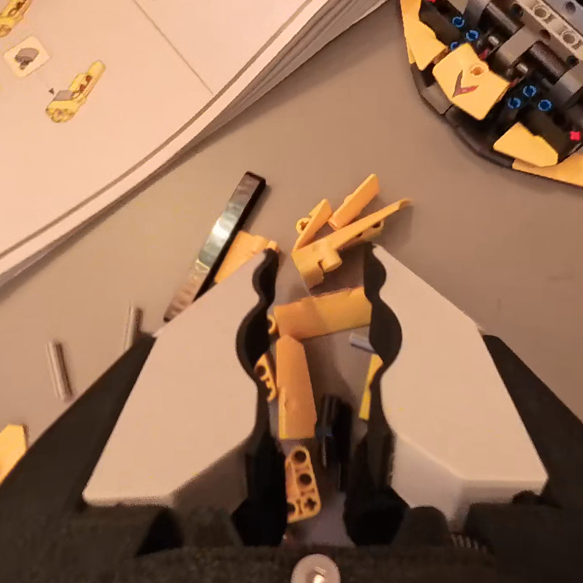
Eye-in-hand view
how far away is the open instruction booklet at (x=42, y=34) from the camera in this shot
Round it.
about 21 cm
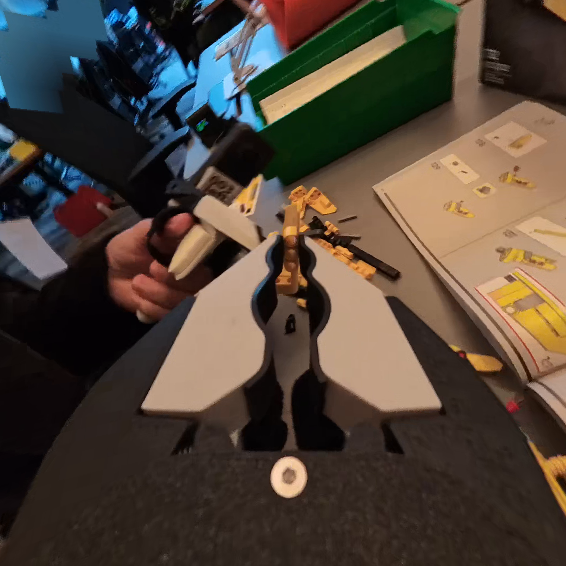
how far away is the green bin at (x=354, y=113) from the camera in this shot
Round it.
about 39 cm
